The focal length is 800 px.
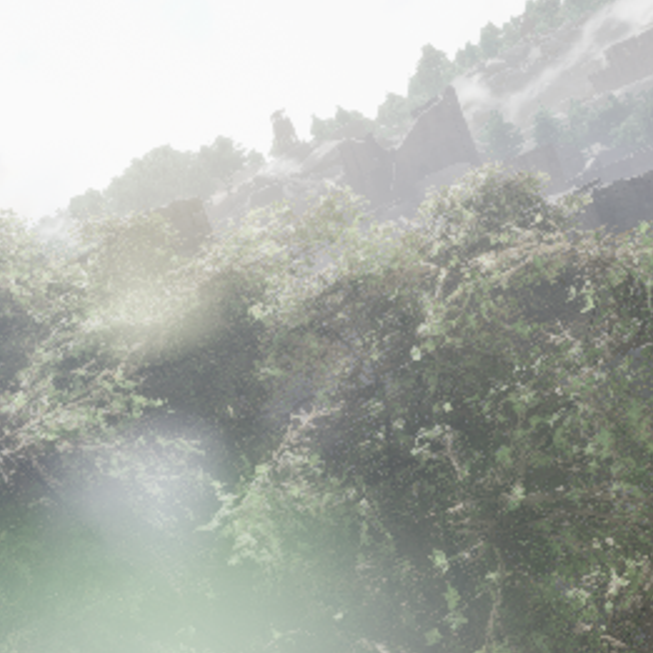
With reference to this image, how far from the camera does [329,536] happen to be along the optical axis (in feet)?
15.8

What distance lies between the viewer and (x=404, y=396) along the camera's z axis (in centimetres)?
524

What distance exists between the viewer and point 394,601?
4.97 metres

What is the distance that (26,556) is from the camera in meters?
3.78

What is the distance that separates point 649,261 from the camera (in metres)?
4.47

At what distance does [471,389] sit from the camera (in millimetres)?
4975

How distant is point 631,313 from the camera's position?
4164 millimetres

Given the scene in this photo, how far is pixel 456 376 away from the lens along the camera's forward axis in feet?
16.6

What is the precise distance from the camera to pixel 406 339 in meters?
5.63

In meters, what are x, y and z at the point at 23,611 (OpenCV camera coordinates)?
(-1.37, 1.31, 3.36)
